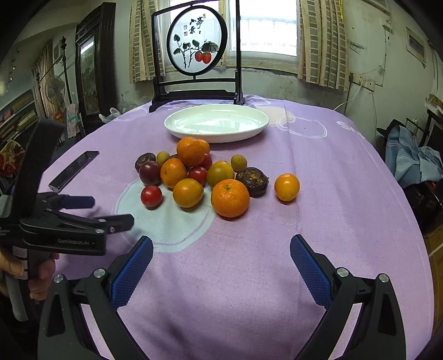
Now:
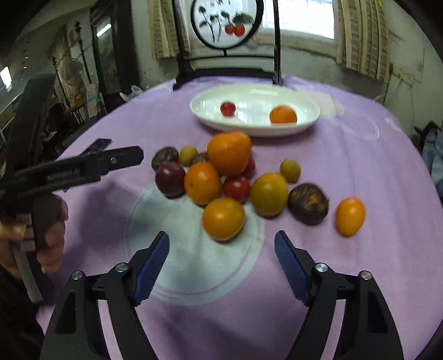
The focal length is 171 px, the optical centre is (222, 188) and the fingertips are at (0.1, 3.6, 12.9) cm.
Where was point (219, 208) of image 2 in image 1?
[184, 183]
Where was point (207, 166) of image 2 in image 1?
[176, 160]
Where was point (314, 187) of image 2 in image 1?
[254, 169]
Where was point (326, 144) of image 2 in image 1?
[274, 144]
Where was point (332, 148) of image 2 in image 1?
[278, 146]
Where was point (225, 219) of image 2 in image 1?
[188, 190]
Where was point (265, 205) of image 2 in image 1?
[217, 182]
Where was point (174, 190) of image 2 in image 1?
[152, 180]
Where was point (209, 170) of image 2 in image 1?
[177, 162]
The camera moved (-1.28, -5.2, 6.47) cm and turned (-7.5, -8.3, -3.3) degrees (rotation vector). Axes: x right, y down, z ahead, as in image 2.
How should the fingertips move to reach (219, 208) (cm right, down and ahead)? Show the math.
Same point in image 1: (184, 183)
Lens distortion: small
With the camera's turn undone = (184, 183) rotated by (7.5, 8.3, 3.3) degrees = (210, 159)
Parallax in y = 159 − 208 = -49 px
Pixels from centre = 159 − 188 = -29 px
Depth = (focal length × move down − pixels from centre × move ahead) ÷ parallax = (171 × (-5.2) − (-29) × 6.47) ÷ (-49) = (-889.2 − (-187.63)) ÷ (-49) = -701.57 ÷ (-49) = 14.3 cm
Right of the camera = (x − centre x) × depth ÷ focal length = (219 − 222) × 14.3 ÷ 171 = -0.3 cm
Down from the camera = (y − centre y) × depth ÷ focal length = (208 − 188) × 14.3 ÷ 171 = 1.7 cm
From the fingertips = (right, down, depth) − fingertips = (-0.3, 1.7, 14.3) − (0.1, 3.6, 12.9) = (-0.4, -1.9, 1.4) cm
Between the fingers? no
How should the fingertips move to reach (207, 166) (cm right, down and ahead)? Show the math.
Same point in image 1: (176, 160)
Lens distortion: too large to triangulate
Depth by eye ≈ 17.0 cm
Right of the camera = (x − centre x) × depth ÷ focal length = (207 − 222) × 17.0 ÷ 171 = -1.5 cm
Down from the camera = (y − centre y) × depth ÷ focal length = (166 − 188) × 17.0 ÷ 171 = -2.2 cm
From the fingertips = (right, down, depth) − fingertips = (-1.5, -2.2, 17.0) − (0.1, 3.6, 12.9) = (-1.6, -5.8, 4.1) cm
Between the fingers? no
